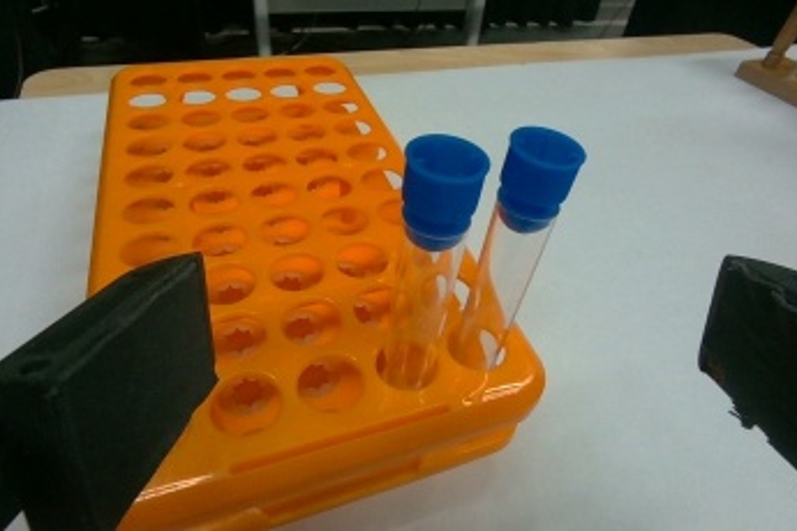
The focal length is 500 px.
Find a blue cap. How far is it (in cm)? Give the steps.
Pixel: (447, 165)
Edge pixels: (420, 244), (453, 136)
Apparent size = sqrt((453 - 420)^2 + (244 - 136)^2) = 113 px
Physical size ≈ 2.3 cm
Depth = focal length * physical size / apparent size = 500 * 2.3 / 113 = 10.2 cm
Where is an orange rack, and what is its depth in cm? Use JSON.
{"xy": [250, 178], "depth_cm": 20.5}
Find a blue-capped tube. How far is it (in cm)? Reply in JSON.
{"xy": [546, 155], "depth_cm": 10.8}
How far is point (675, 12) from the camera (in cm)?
131.9
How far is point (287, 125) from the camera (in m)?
0.238
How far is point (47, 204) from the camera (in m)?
0.252
